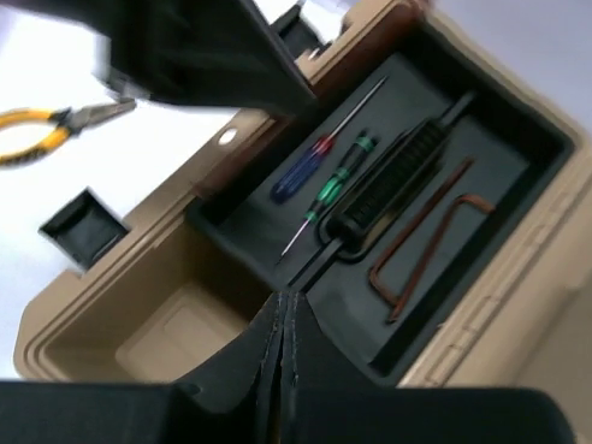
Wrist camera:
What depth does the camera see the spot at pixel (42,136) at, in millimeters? 547 mm
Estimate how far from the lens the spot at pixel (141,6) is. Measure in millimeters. 195 mm
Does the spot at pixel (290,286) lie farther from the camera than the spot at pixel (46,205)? no
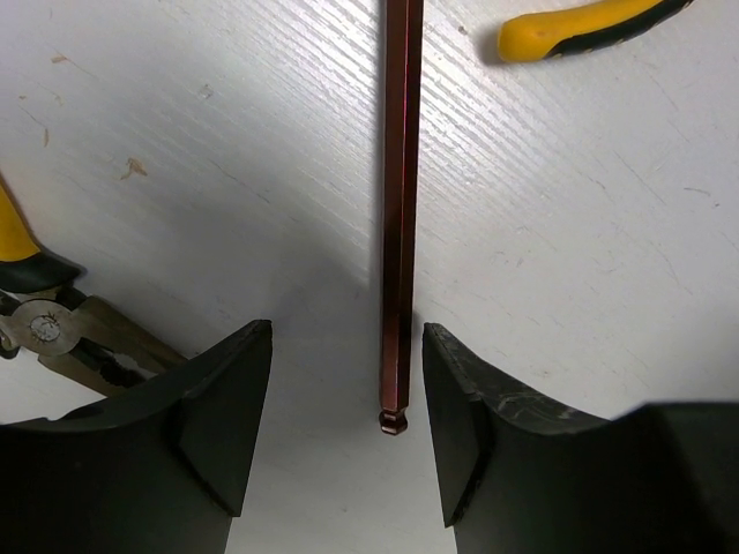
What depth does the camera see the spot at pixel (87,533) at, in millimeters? 58 mm
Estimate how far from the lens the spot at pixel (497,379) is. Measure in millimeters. 94 mm
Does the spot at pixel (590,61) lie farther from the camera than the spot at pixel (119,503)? yes
